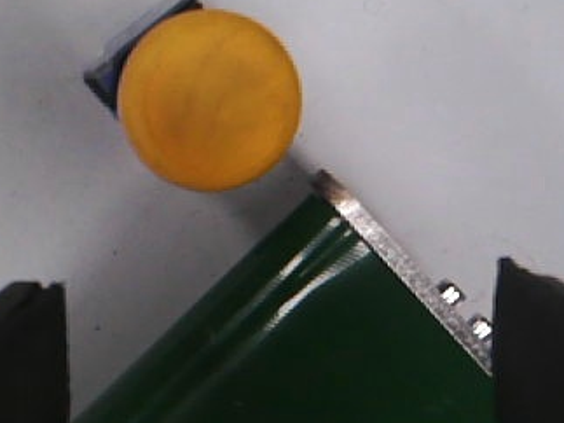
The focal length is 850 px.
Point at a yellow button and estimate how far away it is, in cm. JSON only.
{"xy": [212, 97], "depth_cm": 17.6}
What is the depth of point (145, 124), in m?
0.174
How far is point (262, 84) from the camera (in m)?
0.178
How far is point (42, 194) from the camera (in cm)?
24.2
